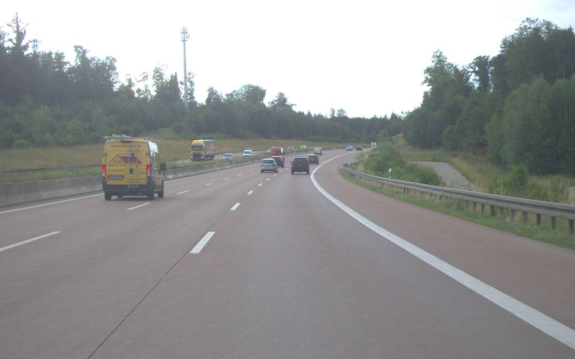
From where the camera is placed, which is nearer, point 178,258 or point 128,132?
point 178,258

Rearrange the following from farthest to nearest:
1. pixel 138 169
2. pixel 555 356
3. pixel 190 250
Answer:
pixel 138 169
pixel 190 250
pixel 555 356

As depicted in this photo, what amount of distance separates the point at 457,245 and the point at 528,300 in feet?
28.0

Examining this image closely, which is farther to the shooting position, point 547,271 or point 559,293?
point 547,271

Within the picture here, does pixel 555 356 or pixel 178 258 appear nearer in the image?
pixel 555 356

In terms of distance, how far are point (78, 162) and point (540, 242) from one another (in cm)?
3928

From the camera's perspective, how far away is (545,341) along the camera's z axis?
9625 mm

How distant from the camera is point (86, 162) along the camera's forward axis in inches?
2482

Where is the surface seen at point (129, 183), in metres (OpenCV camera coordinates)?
(-6.18, 0.16, 42.91)

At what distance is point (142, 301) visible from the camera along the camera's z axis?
40.2 ft

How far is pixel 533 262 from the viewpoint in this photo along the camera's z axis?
56.8 ft

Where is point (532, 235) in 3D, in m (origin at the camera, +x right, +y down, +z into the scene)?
(5.31, 1.20, 23.84)

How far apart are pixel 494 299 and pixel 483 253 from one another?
6.75 metres

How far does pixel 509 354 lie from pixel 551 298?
403 cm

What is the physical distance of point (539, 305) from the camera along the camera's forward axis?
39.5 ft

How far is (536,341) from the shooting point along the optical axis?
31.7 feet

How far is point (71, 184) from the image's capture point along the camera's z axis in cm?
4951

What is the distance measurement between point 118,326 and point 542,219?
16.9 m

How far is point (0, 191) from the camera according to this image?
37.5 meters

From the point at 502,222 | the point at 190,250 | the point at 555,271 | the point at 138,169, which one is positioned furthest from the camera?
the point at 138,169

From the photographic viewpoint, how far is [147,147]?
42953mm

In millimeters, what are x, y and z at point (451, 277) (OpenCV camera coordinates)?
(2237, 1333, 15013)

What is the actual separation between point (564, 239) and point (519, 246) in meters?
1.32
